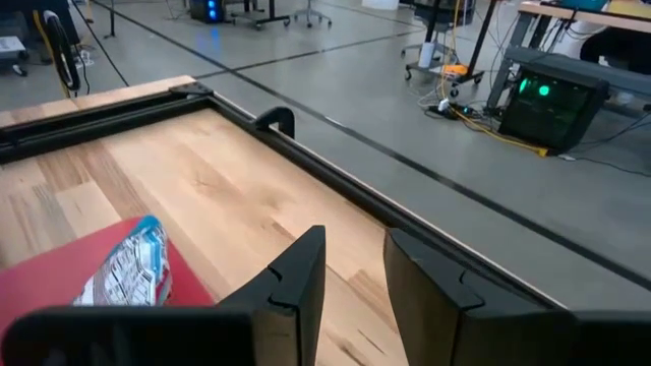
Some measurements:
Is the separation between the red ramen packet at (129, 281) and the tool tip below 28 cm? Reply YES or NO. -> YES.
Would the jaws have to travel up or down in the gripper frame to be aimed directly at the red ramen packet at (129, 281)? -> Down.
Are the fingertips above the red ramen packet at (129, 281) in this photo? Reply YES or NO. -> YES.
